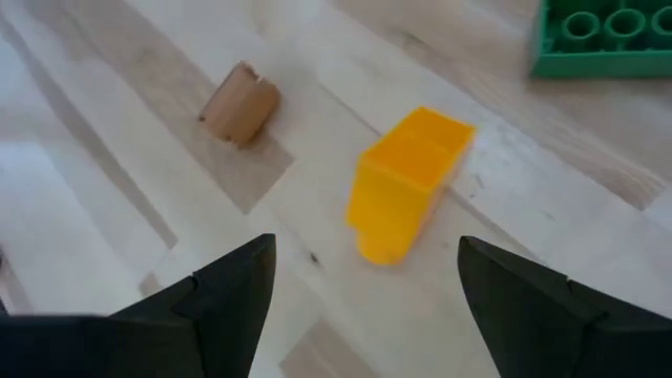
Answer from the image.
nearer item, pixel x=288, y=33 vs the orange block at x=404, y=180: the orange block at x=404, y=180
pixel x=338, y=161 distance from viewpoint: 196 millimetres
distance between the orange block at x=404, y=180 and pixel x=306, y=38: 131 millimetres
